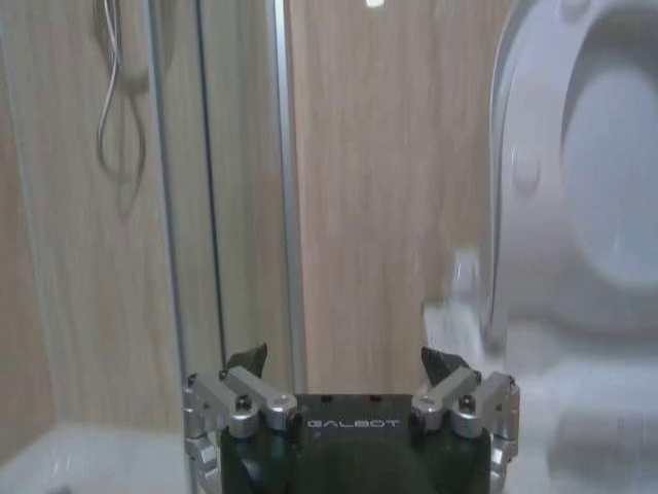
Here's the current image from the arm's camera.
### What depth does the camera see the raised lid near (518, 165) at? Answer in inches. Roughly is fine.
~19 inches

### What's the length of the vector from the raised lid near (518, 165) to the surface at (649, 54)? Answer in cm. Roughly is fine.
~25 centimetres

